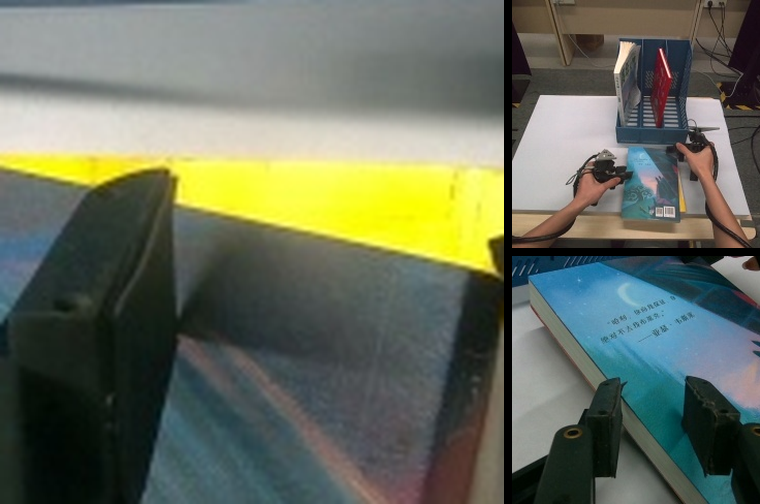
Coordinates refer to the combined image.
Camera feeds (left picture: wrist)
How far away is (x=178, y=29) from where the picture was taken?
163mm

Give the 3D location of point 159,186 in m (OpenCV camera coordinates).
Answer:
(-0.010, -0.007, 0.092)

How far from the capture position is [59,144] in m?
0.179

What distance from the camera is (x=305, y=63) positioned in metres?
0.145

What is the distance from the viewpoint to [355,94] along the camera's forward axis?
13.8 centimetres

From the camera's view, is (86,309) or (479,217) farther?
(479,217)

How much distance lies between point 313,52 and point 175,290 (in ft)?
0.219

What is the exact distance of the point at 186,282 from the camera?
93mm

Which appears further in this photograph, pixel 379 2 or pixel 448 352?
pixel 379 2

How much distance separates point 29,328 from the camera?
2.74 inches

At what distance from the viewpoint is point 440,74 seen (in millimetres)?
130

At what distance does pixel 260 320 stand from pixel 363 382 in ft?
0.049

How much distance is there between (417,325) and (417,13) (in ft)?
0.207

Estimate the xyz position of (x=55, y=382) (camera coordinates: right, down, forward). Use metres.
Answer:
(-0.016, 0.011, 0.071)

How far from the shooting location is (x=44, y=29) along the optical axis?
0.187 m

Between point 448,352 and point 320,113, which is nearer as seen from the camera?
point 448,352
